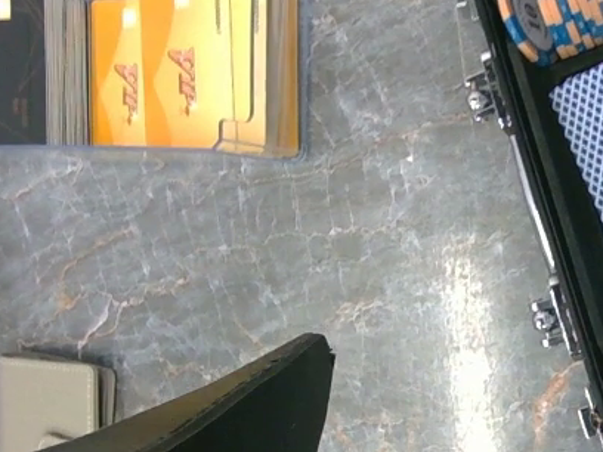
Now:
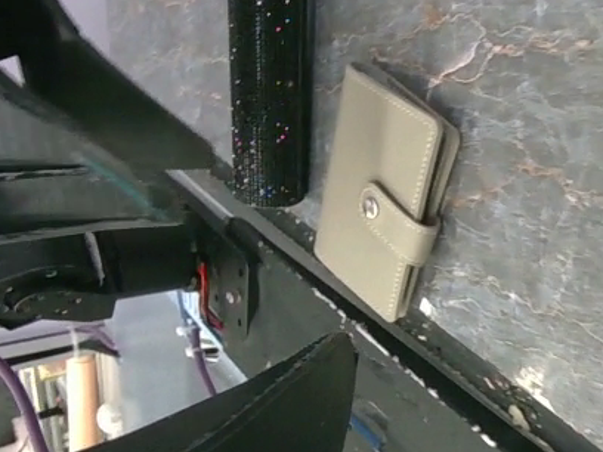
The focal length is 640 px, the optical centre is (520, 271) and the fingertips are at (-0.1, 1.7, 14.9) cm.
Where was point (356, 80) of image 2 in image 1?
[10, 364]
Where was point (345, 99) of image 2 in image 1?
[2, 383]
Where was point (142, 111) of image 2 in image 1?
out of view
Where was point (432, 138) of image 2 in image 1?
[90, 379]
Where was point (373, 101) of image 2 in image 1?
[30, 373]
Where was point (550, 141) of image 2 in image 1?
[180, 347]
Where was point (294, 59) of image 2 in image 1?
out of view
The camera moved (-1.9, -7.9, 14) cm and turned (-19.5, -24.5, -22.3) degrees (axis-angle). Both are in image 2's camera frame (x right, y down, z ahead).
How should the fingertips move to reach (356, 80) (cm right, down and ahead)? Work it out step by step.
In image 1: (10, 364)
Lens distortion: small
With the camera's turn undone = (10, 364) rotated by (19.5, 24.5, 22.3) degrees = (384, 26)
Parallax in y = 26 - 80 = -54 px
Pixels from centre = 26 - 271 = -245 px
Depth = (focal length * move down - pixels from centre * move ahead) / parallax = (640 * (-7.9) - (-245) * 14) / (-54) = (-5056 - (-3430)) / (-54) = -1626 / (-54) = 30.1 cm
Right of the camera = (x - centre x) * depth / focal length = (356 - 520) * 30.1 / 640 = -7.7 cm
Down from the camera = (y - centre y) * depth / focal length = (80 - 271) * 30.1 / 640 = -9.0 cm
Offset = (right, down, depth) - fingertips = (-7.7, -9.0, 30.1) - (-0.1, 1.7, 14.9) = (-7.6, -10.7, 15.2) cm
Would the fingertips close on that exact spot? no
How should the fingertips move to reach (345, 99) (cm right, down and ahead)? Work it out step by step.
In image 1: (2, 383)
Lens distortion: small
With the camera's turn undone = (2, 383) rotated by (19.5, 24.5, 22.3) degrees = (375, 40)
Parallax in y = 40 - 99 = -59 px
Pixels from centre = 40 - 271 = -231 px
Depth = (focal length * move down - pixels from centre * move ahead) / parallax = (640 * (-7.9) - (-231) * 14) / (-59) = (-5056 - (-3234)) / (-59) = -1822 / (-59) = 30.9 cm
Right of the camera = (x - centre x) * depth / focal length = (345 - 520) * 30.9 / 640 = -8.4 cm
Down from the camera = (y - centre y) * depth / focal length = (99 - 271) * 30.9 / 640 = -8.3 cm
Offset = (right, down, depth) - fingertips = (-8.4, -8.3, 30.9) - (-0.1, 1.7, 14.9) = (-8.3, -10.0, 16.0) cm
Would the fingertips close on that exact spot? no
